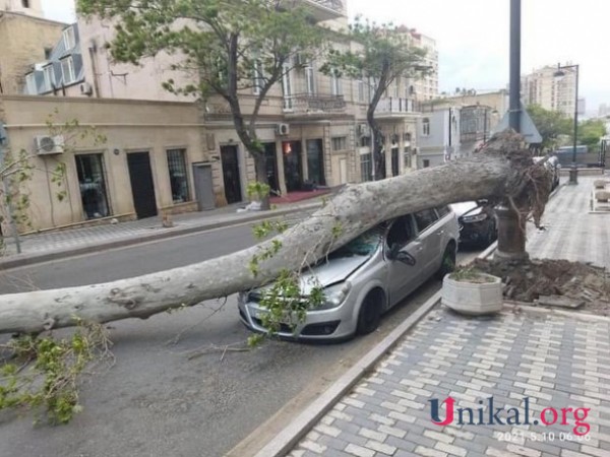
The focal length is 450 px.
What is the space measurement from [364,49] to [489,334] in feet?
68.3

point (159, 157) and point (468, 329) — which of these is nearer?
point (468, 329)

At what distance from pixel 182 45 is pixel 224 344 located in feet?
41.7

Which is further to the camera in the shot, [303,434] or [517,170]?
[517,170]

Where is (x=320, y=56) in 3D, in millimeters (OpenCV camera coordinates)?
(681, -7450, 19390)

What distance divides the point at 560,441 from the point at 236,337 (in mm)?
3664

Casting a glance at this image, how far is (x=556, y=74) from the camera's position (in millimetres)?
22143

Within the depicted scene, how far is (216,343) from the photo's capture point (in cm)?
557

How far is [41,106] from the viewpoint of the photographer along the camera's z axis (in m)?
14.0

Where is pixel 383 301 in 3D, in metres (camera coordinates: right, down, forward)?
(1.03, 0.95, 5.83)

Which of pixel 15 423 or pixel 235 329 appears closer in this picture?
pixel 15 423

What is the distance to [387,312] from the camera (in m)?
6.38

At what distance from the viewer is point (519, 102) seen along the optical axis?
675cm

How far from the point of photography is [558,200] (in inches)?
688

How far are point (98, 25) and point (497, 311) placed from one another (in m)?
22.2

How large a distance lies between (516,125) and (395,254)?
2912 millimetres

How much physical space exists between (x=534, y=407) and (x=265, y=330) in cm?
293

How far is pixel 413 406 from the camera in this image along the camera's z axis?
12.6 ft

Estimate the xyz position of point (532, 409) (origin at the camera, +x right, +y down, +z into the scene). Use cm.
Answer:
(188, 151, 372)

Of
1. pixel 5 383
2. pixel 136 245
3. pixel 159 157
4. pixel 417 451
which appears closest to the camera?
pixel 417 451

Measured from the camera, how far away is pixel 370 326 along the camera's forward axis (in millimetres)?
5628

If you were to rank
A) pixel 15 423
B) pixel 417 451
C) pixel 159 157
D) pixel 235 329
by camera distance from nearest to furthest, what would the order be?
pixel 417 451 < pixel 15 423 < pixel 235 329 < pixel 159 157

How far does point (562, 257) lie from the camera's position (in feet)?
28.2
